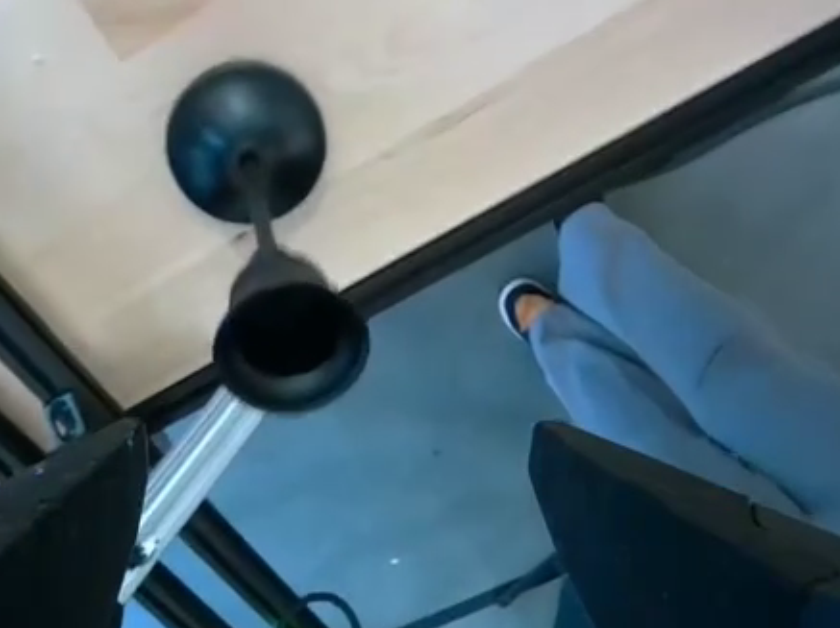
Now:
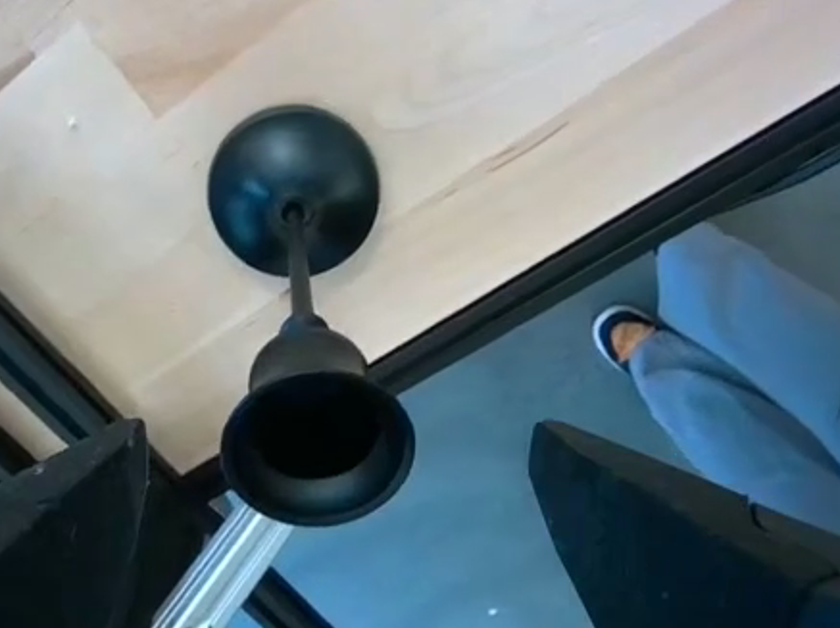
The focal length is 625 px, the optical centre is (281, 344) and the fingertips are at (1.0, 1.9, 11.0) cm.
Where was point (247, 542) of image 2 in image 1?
[193, 464]
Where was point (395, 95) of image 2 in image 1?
[346, 60]
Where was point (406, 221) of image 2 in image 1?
[348, 179]
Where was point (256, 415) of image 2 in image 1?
[239, 325]
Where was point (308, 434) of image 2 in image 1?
[282, 338]
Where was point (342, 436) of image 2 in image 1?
[307, 342]
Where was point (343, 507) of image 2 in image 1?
[307, 397]
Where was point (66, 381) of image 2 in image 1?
[19, 317]
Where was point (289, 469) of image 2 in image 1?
[265, 368]
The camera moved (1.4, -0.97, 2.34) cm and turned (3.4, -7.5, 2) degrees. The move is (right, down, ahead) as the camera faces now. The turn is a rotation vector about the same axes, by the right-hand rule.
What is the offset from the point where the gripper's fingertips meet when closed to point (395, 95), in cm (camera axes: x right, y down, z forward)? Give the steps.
In image 1: (346, 60)
Lens distortion: small
With the camera's turn undone = (346, 60) rotated by (-3.4, 7.5, -2) degrees = (418, 95)
Parallax in x = 418 - 395 = 23 px
Pixels from centre = 418 - 281 = 137 px
Depth = (focal length * move right - pixels from centre * move ahead) / parallax = (625 * 1.4 - 137 * 2.34) / 23 = (875 - 320.58) / 23 = 554.42 / 23 = 24.1 cm
Right of the camera = (x - centre x) * depth / focal length = (395 - 281) * 24.1 / 625 = 4.4 cm
Down from the camera = (y - centre y) * depth / focal length = (95 - 344) * 24.1 / 625 = -9.6 cm
From the fingertips = (right, down, depth) - fingertips = (4.4, -9.6, 24.1) - (1.0, 1.9, 11.0) = (3.4, -11.5, 13.1) cm
Is that point where the fingertips would close? no
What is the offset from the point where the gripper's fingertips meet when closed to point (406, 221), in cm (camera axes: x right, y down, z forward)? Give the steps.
In image 1: (348, 179)
Lens distortion: small
With the camera's turn undone = (348, 179) rotated by (-3.4, 7.5, -2) degrees = (426, 211)
Parallax in x = 426 - 406 = 20 px
Pixels from centre = 426 - 281 = 145 px
Depth = (focal length * move right - pixels from centre * move ahead) / parallax = (625 * 1.4 - 145 * 2.34) / 20 = (875 - 339.3) / 20 = 535.7 / 20 = 26.8 cm
Right of the camera = (x - centre x) * depth / focal length = (406 - 281) * 26.8 / 625 = 5.4 cm
Down from the camera = (y - centre y) * depth / focal length = (221 - 344) * 26.8 / 625 = -5.3 cm
From the fingertips = (right, down, depth) - fingertips = (5.4, -5.3, 26.8) - (1.0, 1.9, 11.0) = (4.4, -7.2, 15.8) cm
Is that point where the fingertips would close? no
